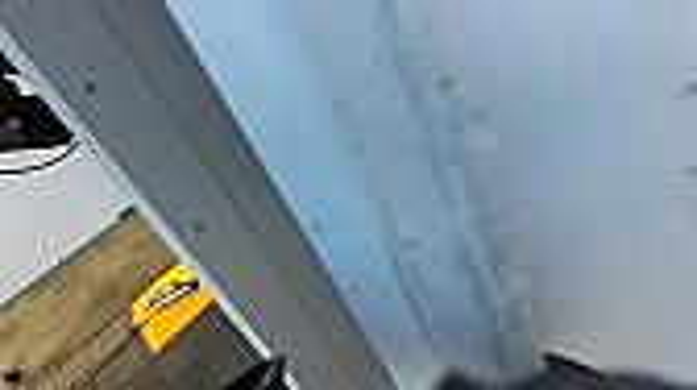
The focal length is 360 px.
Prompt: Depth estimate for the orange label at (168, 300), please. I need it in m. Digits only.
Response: 1.87

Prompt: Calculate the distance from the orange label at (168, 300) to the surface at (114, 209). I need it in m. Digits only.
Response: 0.56

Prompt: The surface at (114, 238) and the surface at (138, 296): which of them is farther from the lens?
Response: surface at (114, 238)

